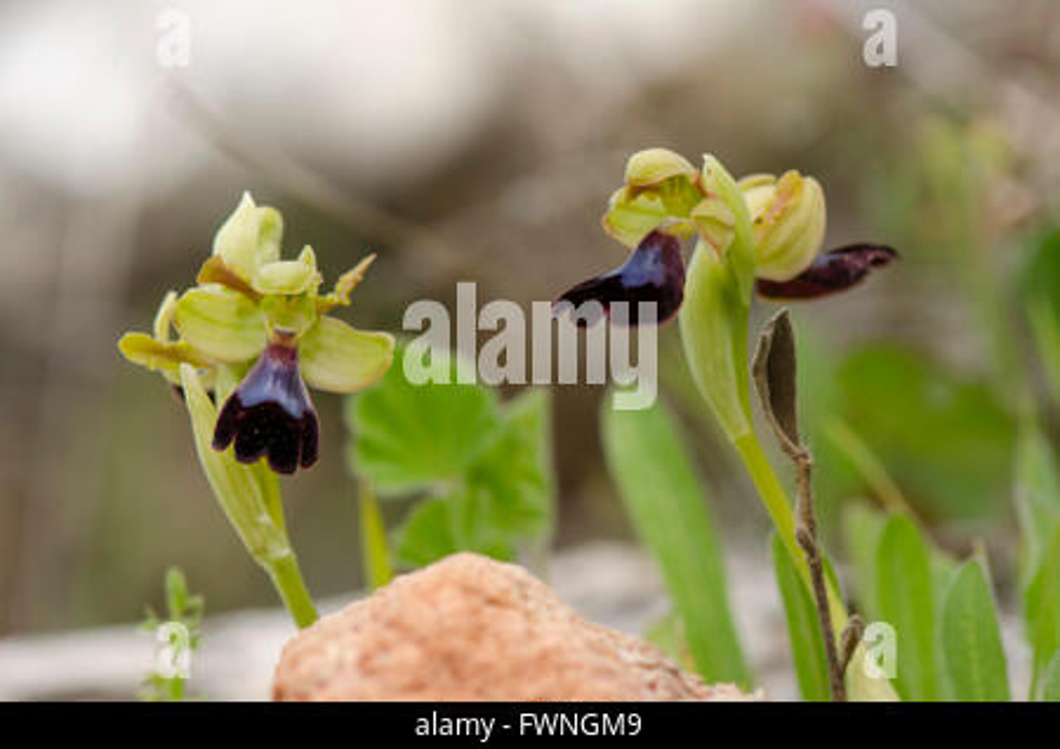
### Estimate the distance from the camera to the beige rock at (477, 644).
0.158 m or so.

### From the camera's point of view, is the thin stalk at (816, 571) more than 0.1 m away?
yes

### Where along the depth axis is the wild orchid flower at (721, 295), counting from the camera?
Depth: 0.179 m.

